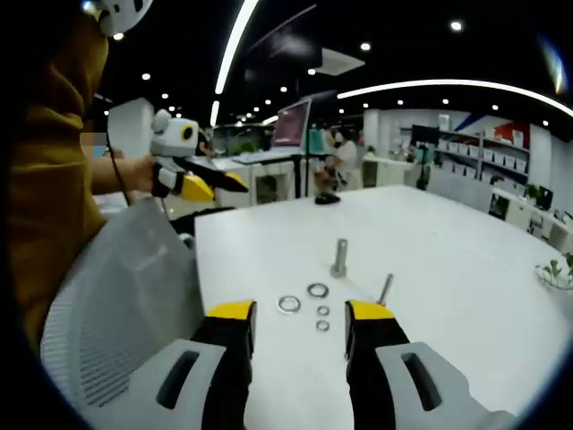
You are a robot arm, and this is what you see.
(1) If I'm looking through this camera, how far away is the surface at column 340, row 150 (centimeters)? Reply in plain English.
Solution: Roughly 215.6 centimeters from the viewpoint.
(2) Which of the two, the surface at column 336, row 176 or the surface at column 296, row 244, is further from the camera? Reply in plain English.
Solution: The surface at column 336, row 176 is the more distant one.
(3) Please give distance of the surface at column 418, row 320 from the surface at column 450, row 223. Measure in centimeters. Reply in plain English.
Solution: That's roughly 51.2 centimeters.
